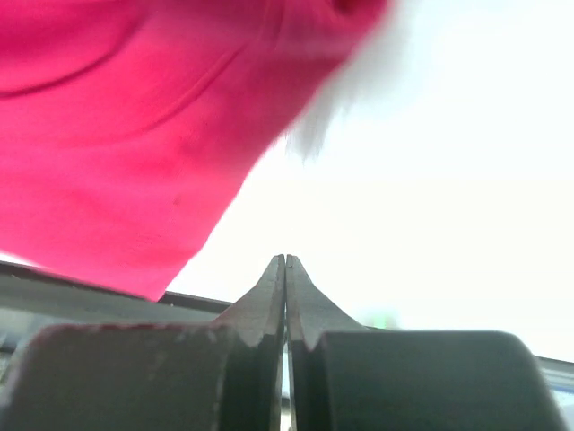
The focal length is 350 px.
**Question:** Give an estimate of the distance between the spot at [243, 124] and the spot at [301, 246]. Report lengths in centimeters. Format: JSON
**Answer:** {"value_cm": 11.1}

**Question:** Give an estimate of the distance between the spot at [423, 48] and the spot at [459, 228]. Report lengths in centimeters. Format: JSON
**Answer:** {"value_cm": 9.8}

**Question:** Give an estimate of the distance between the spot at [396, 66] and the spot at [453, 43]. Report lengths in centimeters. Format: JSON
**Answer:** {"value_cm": 1.6}

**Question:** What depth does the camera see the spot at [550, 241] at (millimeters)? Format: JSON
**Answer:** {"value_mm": 168}

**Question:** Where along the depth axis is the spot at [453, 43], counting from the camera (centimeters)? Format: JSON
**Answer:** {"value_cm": 9.7}

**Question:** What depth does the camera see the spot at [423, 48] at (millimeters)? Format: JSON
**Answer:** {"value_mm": 99}

